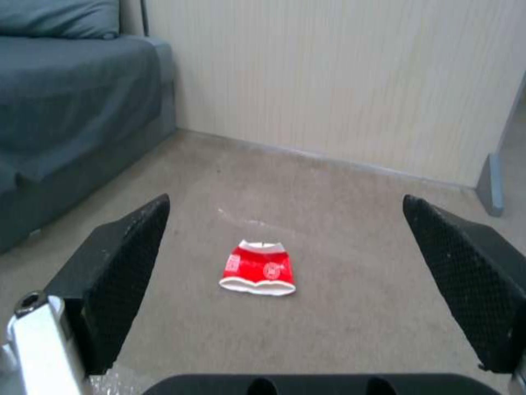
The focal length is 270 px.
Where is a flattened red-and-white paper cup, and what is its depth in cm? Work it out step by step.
Position in the image: (258, 269)
Edges: (226, 265), (292, 270)
Span in the image = sqrt((292 - 226)^2 + (270 - 265)^2) = 66 px
Actual span ≈ 15.6 cm
Distance from the camera = focal length * actual span / span in the image = 270 * 15.6 / 66 = 63.8 cm
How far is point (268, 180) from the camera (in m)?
0.962
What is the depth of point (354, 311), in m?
0.565
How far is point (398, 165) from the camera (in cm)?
104.3
